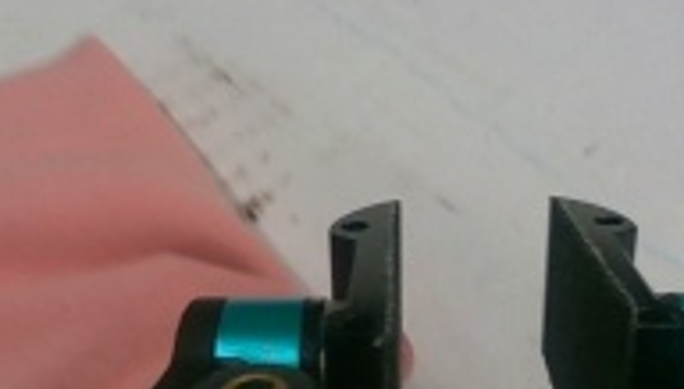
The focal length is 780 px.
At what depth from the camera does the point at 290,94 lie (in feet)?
0.702

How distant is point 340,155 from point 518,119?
1.85 inches

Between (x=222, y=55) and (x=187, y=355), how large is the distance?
158 millimetres

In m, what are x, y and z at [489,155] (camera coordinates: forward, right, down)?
(0.193, 0.037, -0.010)

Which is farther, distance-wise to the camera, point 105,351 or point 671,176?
point 671,176

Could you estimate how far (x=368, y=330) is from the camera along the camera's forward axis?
0.079 m

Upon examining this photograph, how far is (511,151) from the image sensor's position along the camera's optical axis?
7.60 inches

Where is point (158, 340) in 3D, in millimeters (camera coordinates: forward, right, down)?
(161, -38, 30)

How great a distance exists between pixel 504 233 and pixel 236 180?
0.219ft

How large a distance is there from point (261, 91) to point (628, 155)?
98 mm

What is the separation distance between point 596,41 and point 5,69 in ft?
0.552

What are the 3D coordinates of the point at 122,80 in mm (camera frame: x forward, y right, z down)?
(218, -59, -30)

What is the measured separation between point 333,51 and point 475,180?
62 millimetres

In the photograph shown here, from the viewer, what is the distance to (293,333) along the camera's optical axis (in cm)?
8.2

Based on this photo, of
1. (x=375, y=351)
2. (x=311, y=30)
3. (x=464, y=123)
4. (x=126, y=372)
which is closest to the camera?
(x=375, y=351)

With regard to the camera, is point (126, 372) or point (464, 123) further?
point (464, 123)

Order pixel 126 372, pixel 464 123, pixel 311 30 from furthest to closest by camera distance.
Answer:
pixel 311 30, pixel 464 123, pixel 126 372

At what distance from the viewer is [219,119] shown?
21.0 cm

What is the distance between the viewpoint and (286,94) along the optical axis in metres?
0.214

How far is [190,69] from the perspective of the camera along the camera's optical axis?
0.225 meters

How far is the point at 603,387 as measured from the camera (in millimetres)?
84

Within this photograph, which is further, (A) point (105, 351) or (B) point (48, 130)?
(B) point (48, 130)

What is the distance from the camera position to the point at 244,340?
8.2 cm
